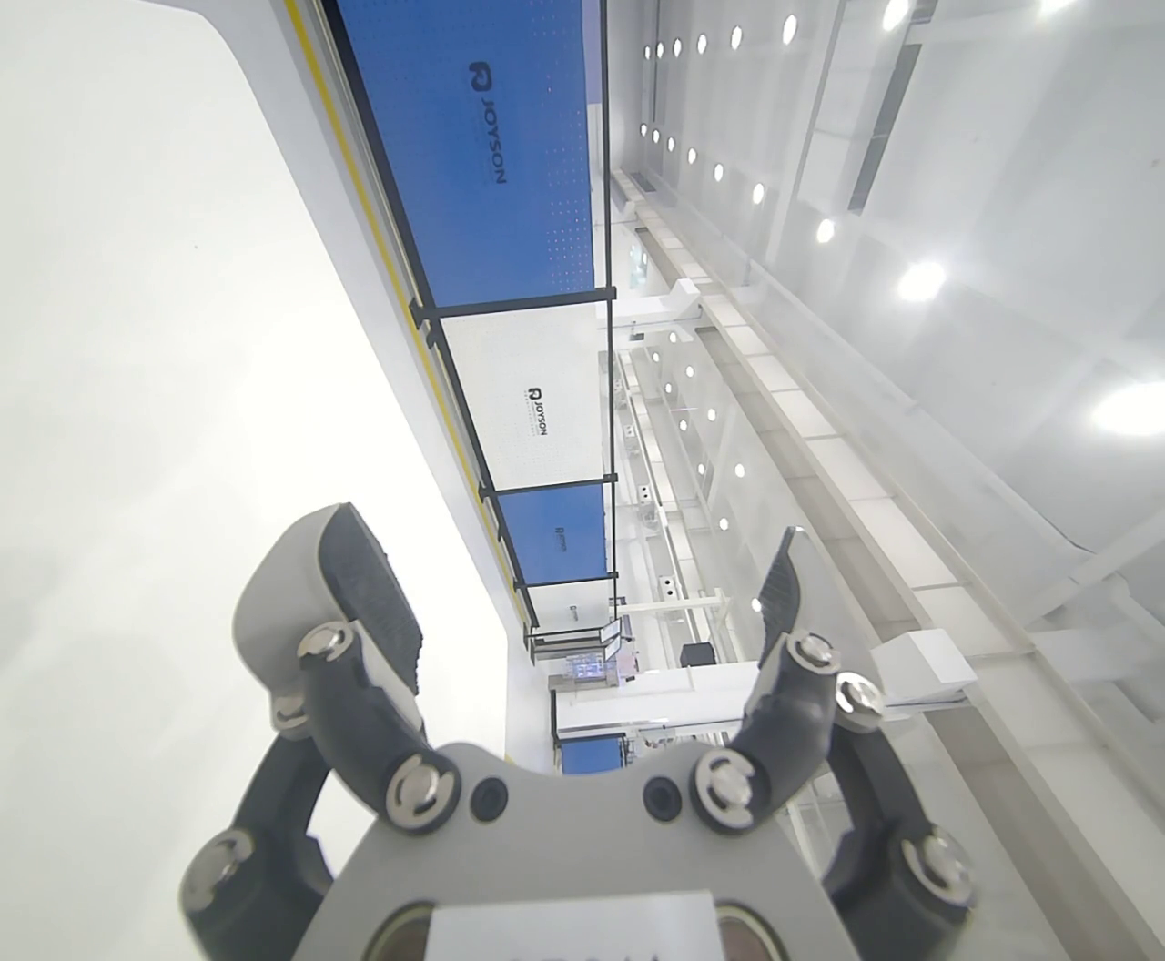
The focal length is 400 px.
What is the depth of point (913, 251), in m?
2.964
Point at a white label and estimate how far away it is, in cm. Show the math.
Pixel: (644, 925)
Endpoints: (430, 926), (716, 926)
Apparent span = 716 - 430 = 286 px
Actual span: about 3.3 cm
Distance = focal length * actual span / apparent span = 400 * 3.3 / 286 = 4.6 cm
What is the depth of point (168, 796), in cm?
18.5
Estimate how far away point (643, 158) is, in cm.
660.8
